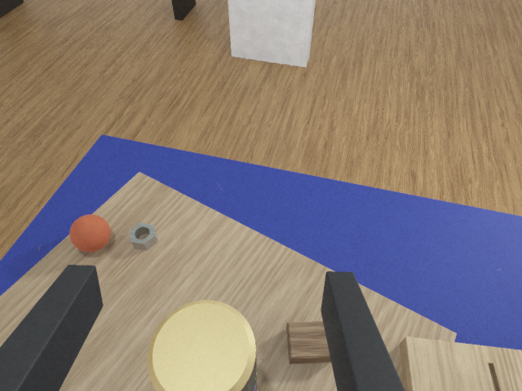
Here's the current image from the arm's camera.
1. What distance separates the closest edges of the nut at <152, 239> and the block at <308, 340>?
6.6 inches.
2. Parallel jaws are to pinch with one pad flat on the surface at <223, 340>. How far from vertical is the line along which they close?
0°.
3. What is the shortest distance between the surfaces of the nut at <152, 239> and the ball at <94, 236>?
0.8 inches.
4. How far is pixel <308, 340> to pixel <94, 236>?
9.3 inches.
